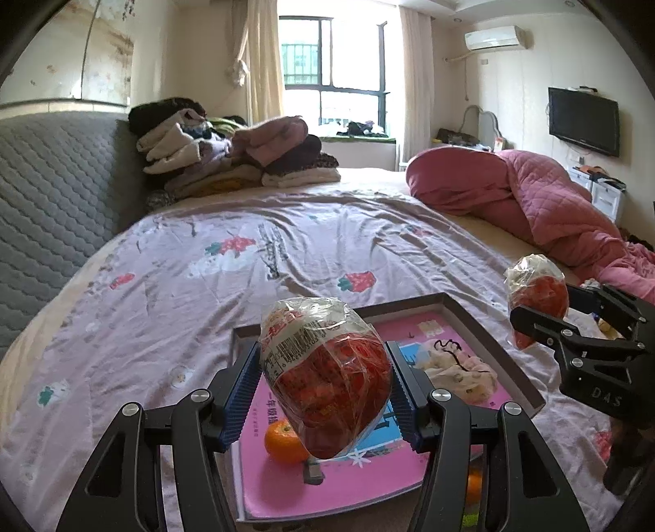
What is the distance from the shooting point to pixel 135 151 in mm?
876

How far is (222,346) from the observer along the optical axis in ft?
0.995

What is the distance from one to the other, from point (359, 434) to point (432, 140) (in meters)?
3.349

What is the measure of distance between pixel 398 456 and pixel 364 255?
0.391 meters

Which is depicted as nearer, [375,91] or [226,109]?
[226,109]

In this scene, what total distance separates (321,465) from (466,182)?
87.6 centimetres

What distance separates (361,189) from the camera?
3.222 ft

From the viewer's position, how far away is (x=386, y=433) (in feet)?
0.657

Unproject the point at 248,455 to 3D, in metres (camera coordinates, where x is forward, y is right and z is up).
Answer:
(0.182, -0.068, -0.158)

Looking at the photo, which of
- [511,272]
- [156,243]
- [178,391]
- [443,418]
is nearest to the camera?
[443,418]

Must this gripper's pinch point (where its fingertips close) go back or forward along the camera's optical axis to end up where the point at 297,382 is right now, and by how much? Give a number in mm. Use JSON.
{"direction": "back", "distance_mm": 43}

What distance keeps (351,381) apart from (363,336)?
0.80 inches

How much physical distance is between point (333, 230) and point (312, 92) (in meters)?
3.168

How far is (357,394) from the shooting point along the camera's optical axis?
84 millimetres

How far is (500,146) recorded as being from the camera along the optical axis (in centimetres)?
196.2

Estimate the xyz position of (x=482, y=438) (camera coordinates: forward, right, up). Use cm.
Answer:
(5.9, 5.3, -5.2)

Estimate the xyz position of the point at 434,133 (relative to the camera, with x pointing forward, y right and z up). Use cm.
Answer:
(259.4, 140.6, 187.1)

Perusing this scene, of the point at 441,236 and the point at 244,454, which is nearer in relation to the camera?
the point at 244,454

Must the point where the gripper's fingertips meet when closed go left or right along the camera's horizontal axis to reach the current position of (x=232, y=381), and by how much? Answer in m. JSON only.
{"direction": "left", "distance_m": 0.033}

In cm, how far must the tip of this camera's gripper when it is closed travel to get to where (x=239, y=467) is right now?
15.2

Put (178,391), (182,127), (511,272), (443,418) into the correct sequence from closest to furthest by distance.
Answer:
(443,418), (511,272), (178,391), (182,127)

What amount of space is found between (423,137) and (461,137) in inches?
21.78

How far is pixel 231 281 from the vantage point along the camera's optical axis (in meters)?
0.425

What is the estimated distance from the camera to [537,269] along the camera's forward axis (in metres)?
0.132

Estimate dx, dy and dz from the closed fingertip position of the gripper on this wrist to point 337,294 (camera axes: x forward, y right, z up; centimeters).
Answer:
(27.6, 2.4, 1.3)

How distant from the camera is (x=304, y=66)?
8.083 ft

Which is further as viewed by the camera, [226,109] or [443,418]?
[226,109]
